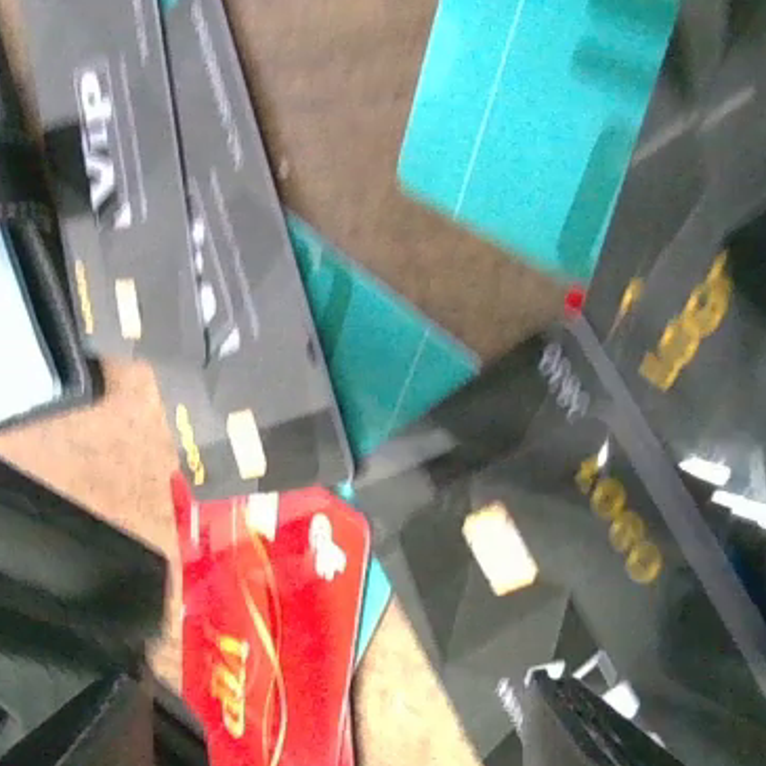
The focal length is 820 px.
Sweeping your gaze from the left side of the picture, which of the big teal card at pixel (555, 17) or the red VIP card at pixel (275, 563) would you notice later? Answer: the big teal card
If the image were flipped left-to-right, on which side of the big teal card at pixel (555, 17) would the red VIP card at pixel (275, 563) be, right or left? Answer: right
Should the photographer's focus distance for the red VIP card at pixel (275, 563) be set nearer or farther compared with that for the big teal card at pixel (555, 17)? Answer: farther
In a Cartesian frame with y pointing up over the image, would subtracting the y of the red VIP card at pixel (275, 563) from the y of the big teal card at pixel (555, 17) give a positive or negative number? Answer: positive
